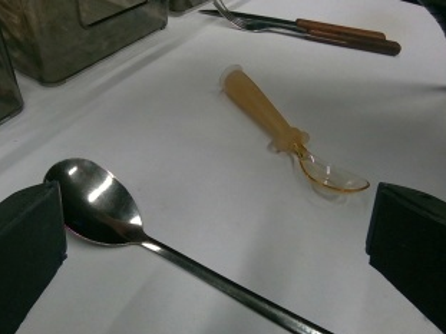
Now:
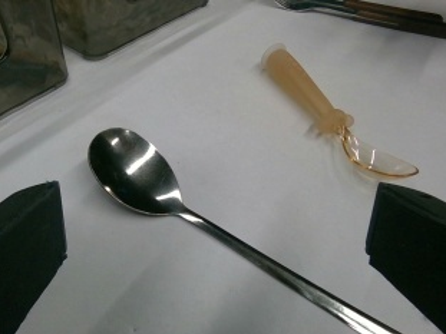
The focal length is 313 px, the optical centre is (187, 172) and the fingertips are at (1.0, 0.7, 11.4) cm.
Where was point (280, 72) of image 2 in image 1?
[238, 93]
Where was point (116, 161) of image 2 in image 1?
[73, 192]
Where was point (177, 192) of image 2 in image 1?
[137, 220]
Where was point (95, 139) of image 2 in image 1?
[49, 172]
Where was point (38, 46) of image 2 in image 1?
out of view
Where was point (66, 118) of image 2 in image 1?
[22, 148]
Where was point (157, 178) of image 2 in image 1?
[116, 207]
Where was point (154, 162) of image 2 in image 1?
[112, 191]
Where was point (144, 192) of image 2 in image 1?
[102, 223]
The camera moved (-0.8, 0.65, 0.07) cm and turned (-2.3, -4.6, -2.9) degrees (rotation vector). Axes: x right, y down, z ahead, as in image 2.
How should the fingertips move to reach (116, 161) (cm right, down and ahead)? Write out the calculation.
In image 1: (73, 192)
Lens distortion: small
Without the rotation = (73, 192) rotated by (2.3, 4.6, 2.9) degrees = (100, 174)
Parallax in x = 100 − 116 = -16 px
Pixels from centre = 100 − 187 = -87 px
Depth = (focal length × move right − pixels from centre × move ahead) ÷ parallax = (313 × (-0.8) − (-87) × 0.07) ÷ (-16) = (-250.4 − (-6.09)) ÷ (-16) = -244.31 ÷ (-16) = 15.3 cm
Right of the camera = (x − centre x) × depth ÷ focal length = (116 − 187) × 15.3 ÷ 313 = -3.5 cm
Down from the camera = (y − centre y) × depth ÷ focal length = (161 − 172) × 15.3 ÷ 313 = -0.5 cm
Offset = (right, down, depth) − fingertips = (-3.5, -0.5, 15.3) − (1.0, 0.7, 11.4) = (-4.5, -1.2, 3.9) cm
Is that point where the fingertips would close? no
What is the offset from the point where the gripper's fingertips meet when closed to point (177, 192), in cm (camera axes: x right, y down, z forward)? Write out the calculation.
In image 1: (137, 220)
Lens distortion: small
Without the rotation = (137, 220) rotated by (2.3, 4.6, 2.9) degrees = (161, 205)
Parallax in x = 161 − 177 = -16 px
Pixels from centre = 161 − 187 = -26 px
Depth = (focal length × move right − pixels from centre × move ahead) ÷ parallax = (313 × (-0.8) − (-26) × 0.07) ÷ (-16) = (-250.4 − (-1.82)) ÷ (-16) = -248.58 ÷ (-16) = 15.5 cm
Right of the camera = (x − centre x) × depth ÷ focal length = (177 − 187) × 15.5 ÷ 313 = -0.5 cm
Down from the camera = (y − centre y) × depth ÷ focal length = (192 − 172) × 15.5 ÷ 313 = 1.0 cm
Offset = (right, down, depth) − fingertips = (-0.5, 1.0, 15.5) − (1.0, 0.7, 11.4) = (-1.5, 0.3, 4.1) cm
Is that point where the fingertips would close? no
